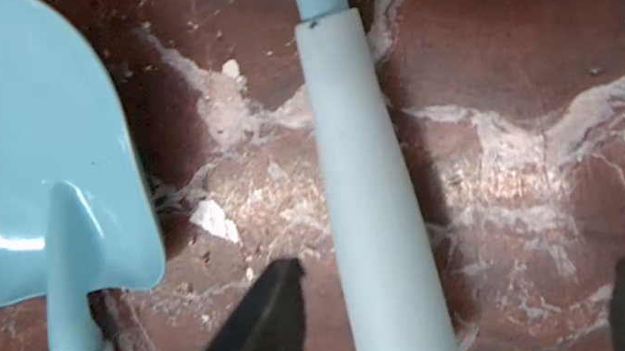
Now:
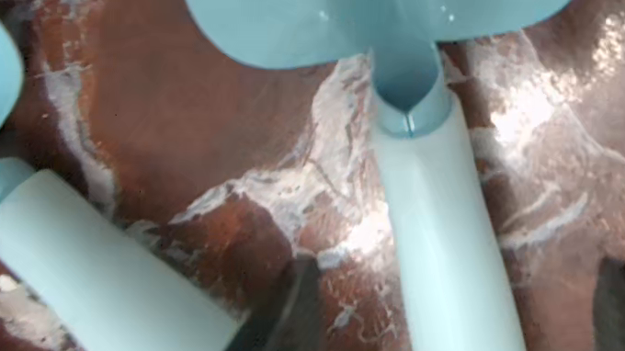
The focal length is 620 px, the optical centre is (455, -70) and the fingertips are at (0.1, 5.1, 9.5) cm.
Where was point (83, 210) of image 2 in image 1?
[372, 60]
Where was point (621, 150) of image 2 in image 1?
out of view
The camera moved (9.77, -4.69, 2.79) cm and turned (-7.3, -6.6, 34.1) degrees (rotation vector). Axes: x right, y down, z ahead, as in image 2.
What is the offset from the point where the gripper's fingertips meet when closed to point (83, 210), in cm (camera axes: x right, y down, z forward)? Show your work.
Same point in image 1: (372, 60)
Lens distortion: small
Corrected for the turn = (372, 60) rotated by (7.3, 6.6, -34.1) degrees = (503, -14)
Shift in x = 503 - 83 = 420 px
Pixels from centre = 503 - 455 = 48 px
Depth = (focal length · move right - pixels from centre · move ahead) / shift = (620 · 9.77 - 48 · 2.79) / 420 = (6057.4 - 133.92) / 420 = 5923.48 / 420 = 14.1 cm
Right of the camera ≈ -8.5 cm
Down from the camera ≈ 5.9 cm
Offset = (right, down, depth) - fingertips = (-8.5, 5.9, 14.1) - (0.1, 5.1, 9.5) = (-8.6, 0.8, 4.6) cm
Would the fingertips close on that exact spot? no
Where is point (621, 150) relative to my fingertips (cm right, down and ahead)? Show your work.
Same point in image 1: out of view, so can't triangulate
Depth by eye ≈ 14.0 cm
Right of the camera ≈ 3.8 cm
Down from the camera ≈ 4.6 cm
Offset = (right, down, depth) - fingertips = (3.8, 4.6, 14.0) - (0.1, 5.1, 9.5) = (3.7, -0.5, 4.5) cm
Would the fingertips close on that exact spot? no
